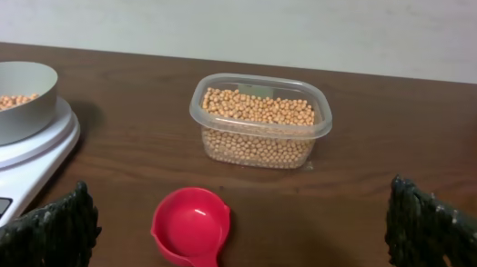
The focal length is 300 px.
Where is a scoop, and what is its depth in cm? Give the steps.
Pixel: (190, 226)
Edges: (153, 219), (226, 236)
Apparent span = sqrt((226 - 153)^2 + (236 - 219)^2) = 75 px
Physical span: about 6.3 cm
Depth = focal length * physical span / apparent span = 300 * 6.3 / 75 = 25.2 cm
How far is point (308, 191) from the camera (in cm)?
32.5
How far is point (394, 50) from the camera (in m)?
0.607
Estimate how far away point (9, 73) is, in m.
0.344
